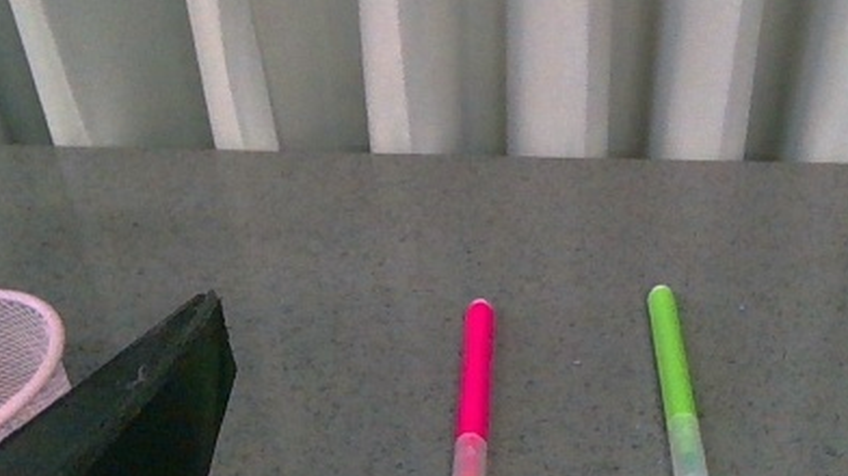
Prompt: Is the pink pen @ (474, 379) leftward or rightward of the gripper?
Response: left

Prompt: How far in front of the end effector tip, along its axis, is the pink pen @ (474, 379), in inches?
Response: about 9.3 in

